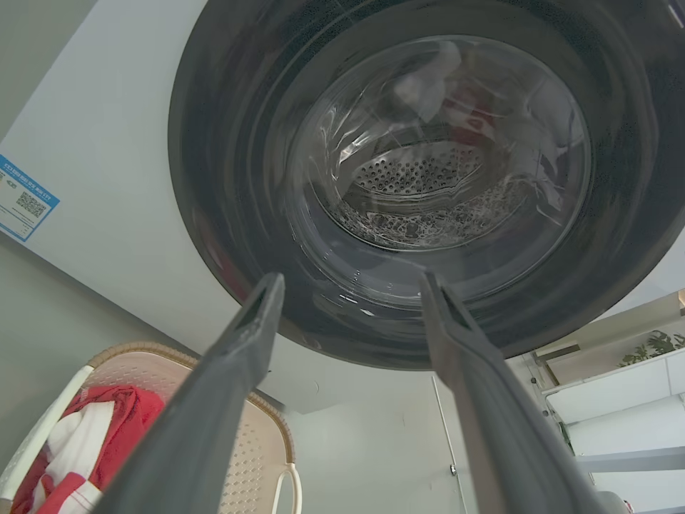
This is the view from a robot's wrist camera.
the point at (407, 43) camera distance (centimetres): 26.8
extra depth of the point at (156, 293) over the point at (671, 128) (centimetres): 21.6
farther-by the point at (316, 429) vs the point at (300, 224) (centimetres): 36.8
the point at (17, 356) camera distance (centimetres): 39.9
